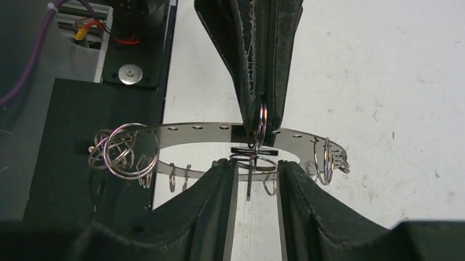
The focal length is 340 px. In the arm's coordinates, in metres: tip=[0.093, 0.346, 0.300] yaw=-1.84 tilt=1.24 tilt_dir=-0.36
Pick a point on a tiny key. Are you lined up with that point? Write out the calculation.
Tiny key: at (252, 152)
Where the gripper would land if lowered vertically: (256, 167)
Gap right in the image ≈ -0.004 m
Gap up in the image ≈ 0.003 m
Image right, in the arm's axes = (cos(yaw), sin(yaw)) = (cos(-1.84), sin(-1.84)) = (-0.266, -0.964)
Image up, in the arm's axes = (-sin(yaw), cos(yaw)) = (0.964, -0.266)
Move = gap right × image right + gap up × image up = -0.004 × (-0.266, -0.964) + 0.003 × (0.964, -0.266) = (0.004, 0.003) m
Target = tip + move = (0.093, 0.346) + (0.004, 0.003) = (0.097, 0.349) m
Length of the move = √(0.004² + 0.003²) = 0.005 m
Lined up (within 0.02 m)? 0.005 < 0.02, so yes
